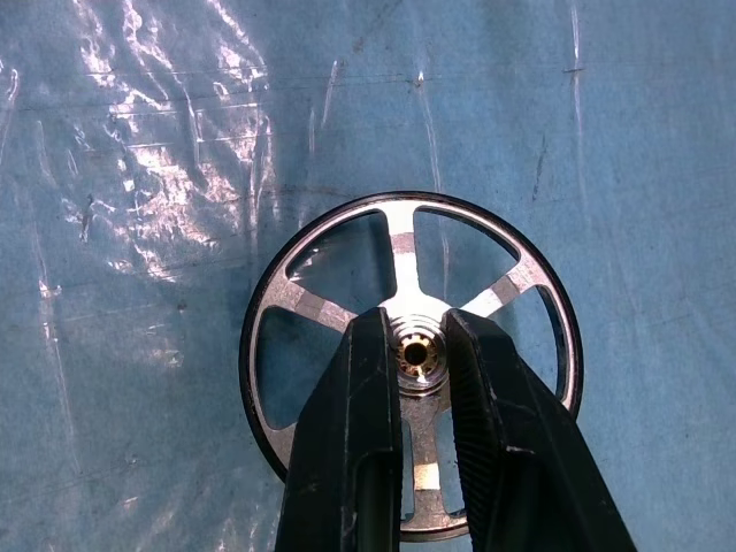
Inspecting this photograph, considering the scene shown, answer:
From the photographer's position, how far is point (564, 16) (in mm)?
152

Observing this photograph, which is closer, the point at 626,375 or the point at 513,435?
the point at 513,435

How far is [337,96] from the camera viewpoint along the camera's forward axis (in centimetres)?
12.3

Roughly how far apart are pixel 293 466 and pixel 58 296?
0.247 ft

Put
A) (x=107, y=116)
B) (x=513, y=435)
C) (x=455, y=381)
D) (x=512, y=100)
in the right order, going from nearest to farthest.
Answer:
(x=513, y=435)
(x=455, y=381)
(x=107, y=116)
(x=512, y=100)

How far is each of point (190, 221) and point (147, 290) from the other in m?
0.020

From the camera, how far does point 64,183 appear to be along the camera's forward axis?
10.4 centimetres

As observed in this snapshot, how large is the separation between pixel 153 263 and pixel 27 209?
0.030 m

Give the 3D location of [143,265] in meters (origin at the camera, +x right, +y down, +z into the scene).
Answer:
(-0.053, -0.003, 0.108)

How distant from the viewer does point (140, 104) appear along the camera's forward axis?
11.0cm

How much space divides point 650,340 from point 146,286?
16.1cm

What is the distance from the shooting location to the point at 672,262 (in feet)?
0.532

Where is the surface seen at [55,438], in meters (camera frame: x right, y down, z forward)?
(-0.070, 0.036, 0.102)

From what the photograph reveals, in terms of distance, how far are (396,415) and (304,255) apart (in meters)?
0.067

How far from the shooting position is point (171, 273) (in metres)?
0.110

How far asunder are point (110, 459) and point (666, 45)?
221mm

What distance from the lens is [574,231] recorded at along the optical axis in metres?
0.150

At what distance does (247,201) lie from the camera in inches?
4.57

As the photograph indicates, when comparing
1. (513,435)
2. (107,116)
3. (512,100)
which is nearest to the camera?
(513,435)

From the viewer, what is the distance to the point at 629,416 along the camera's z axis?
15.4cm

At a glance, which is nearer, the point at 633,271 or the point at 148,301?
the point at 148,301

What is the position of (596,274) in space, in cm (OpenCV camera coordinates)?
(7.7, -0.2, 15.1)

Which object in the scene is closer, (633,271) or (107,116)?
(107,116)
